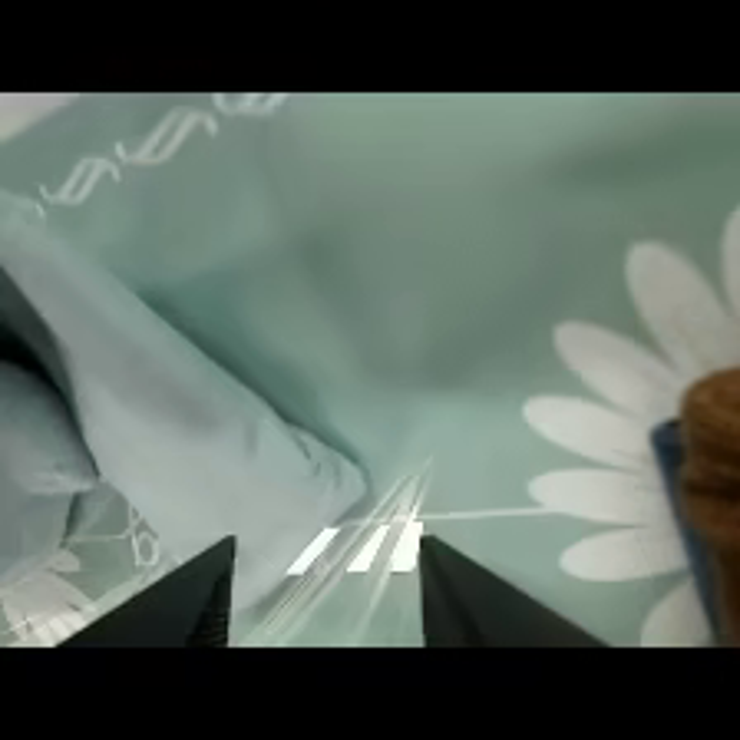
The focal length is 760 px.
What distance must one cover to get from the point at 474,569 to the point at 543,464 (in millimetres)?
37

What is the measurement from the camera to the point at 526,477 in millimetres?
194

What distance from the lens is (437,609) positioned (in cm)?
17.7

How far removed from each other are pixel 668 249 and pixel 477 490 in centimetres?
7.8

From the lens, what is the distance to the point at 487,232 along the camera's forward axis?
17.2 centimetres

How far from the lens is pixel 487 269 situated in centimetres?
17.6

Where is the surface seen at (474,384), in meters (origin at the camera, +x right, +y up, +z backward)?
(0.038, 0.007, -0.190)

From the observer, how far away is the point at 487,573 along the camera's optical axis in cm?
16.9

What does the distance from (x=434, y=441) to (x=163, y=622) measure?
3.63 inches

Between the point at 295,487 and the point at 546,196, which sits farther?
the point at 295,487

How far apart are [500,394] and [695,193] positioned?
0.204 feet

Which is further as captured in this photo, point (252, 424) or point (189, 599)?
point (252, 424)

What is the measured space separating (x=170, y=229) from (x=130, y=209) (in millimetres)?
14

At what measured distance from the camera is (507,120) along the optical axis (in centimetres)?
16.0

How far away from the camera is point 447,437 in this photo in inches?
7.89

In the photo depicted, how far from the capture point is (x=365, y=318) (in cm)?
19.6

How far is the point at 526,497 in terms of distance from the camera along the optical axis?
197 millimetres

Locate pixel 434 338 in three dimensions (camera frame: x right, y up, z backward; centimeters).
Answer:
(2.8, 1.8, -18.9)

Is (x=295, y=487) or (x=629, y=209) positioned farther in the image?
(x=295, y=487)

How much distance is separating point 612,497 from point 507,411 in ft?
0.107

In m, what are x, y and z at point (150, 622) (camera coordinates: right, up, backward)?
(-0.031, -0.039, -0.139)
